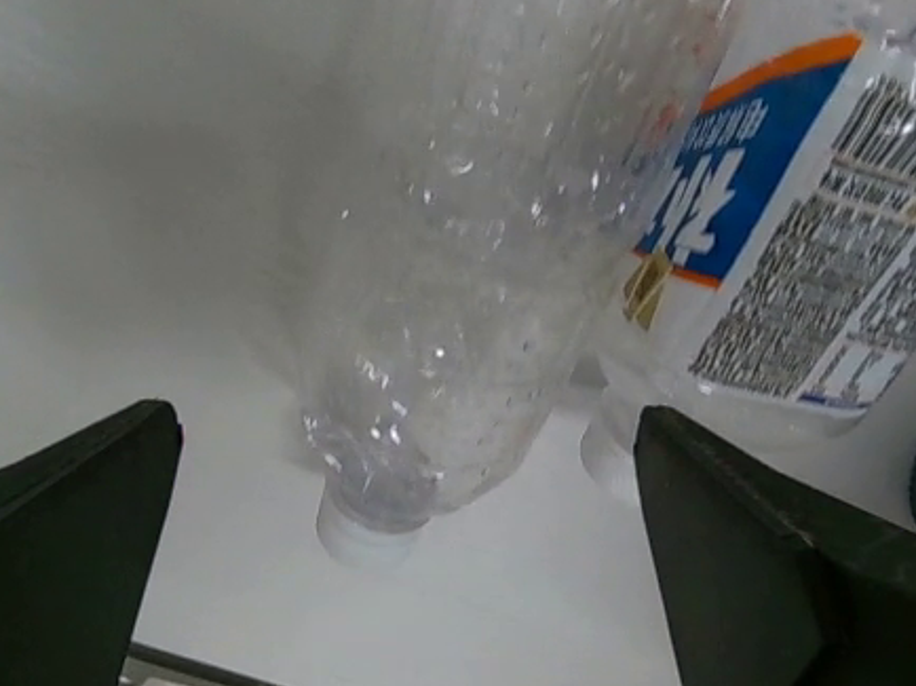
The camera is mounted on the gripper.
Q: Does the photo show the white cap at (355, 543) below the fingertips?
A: yes
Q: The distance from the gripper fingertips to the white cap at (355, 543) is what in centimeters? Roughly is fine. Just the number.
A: 9
